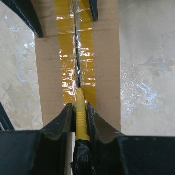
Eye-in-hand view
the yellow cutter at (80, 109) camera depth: 127 mm
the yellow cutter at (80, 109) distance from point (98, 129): 44 mm
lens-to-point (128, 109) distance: 342 mm
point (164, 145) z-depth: 33 mm
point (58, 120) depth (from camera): 98 mm
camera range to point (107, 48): 188 mm
